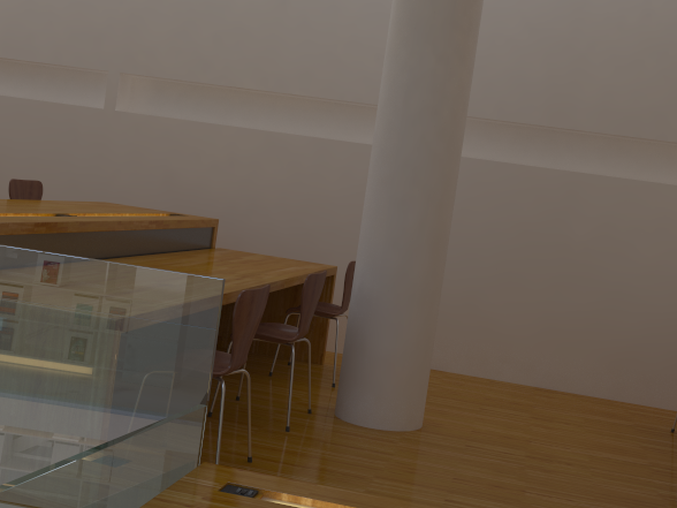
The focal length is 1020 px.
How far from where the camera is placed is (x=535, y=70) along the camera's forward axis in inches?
252

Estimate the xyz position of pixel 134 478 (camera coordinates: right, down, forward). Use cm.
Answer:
(-52, 57, 264)

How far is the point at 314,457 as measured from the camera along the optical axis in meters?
4.12

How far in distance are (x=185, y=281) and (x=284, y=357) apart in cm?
327

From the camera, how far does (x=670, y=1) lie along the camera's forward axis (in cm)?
620

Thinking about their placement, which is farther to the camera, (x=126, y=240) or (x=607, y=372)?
(x=607, y=372)

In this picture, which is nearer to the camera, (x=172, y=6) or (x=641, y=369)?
(x=641, y=369)

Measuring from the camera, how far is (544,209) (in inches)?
252

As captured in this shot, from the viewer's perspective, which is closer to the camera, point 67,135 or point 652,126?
point 652,126

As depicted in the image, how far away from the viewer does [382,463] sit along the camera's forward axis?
13.7 ft

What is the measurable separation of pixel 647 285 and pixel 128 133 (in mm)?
3564

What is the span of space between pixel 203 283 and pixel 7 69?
498 centimetres

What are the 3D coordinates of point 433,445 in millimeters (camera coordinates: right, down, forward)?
(426, 856, 4589)

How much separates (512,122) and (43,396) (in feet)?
13.5

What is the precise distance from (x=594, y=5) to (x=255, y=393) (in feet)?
10.6

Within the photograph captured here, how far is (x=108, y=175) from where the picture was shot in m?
7.01

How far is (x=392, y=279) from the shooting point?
4703mm

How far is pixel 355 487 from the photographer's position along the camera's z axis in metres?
3.79

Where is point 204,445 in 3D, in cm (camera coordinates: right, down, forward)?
(-53, 76, 408)

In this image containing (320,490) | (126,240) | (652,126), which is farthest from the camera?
(652,126)

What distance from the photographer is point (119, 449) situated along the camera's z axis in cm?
254

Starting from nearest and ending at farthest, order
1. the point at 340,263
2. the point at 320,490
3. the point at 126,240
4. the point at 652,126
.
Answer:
the point at 320,490 < the point at 126,240 < the point at 652,126 < the point at 340,263

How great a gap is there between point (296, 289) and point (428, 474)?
2.30 metres
